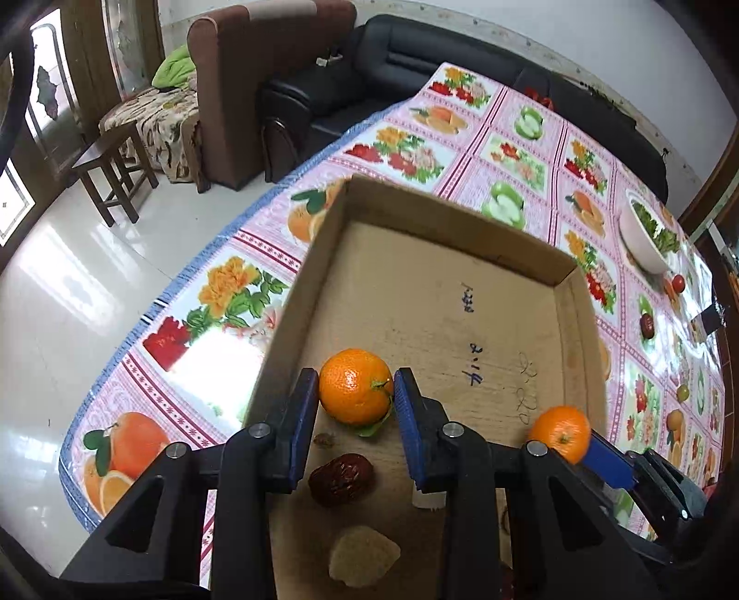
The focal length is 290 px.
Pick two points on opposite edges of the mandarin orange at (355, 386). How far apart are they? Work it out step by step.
Real size: about 3.4 cm
Opposite edges: (354, 427), (357, 348)
Size in the image = sqrt((357 - 354)^2 + (427 - 348)^2) = 79 px
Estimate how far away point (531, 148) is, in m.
0.32
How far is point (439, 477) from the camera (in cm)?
6.3
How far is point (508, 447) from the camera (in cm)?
7.0
